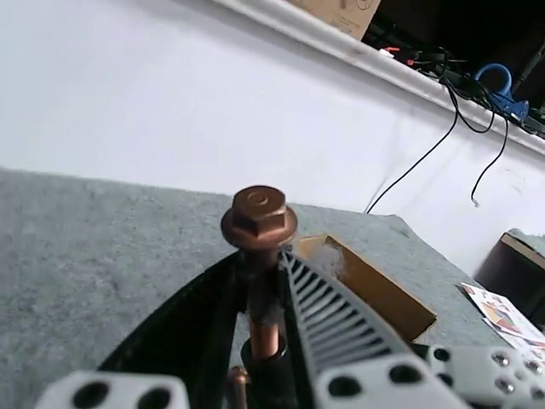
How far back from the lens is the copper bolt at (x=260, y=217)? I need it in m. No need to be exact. 0.10 meters
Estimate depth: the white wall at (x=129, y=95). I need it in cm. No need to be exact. 43 centimeters
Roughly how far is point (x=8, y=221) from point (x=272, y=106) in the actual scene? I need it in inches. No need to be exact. 14 inches
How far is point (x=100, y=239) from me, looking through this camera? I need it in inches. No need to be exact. 13 inches
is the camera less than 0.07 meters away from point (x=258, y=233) no
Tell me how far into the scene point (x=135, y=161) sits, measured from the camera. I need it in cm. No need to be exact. 48 centimeters
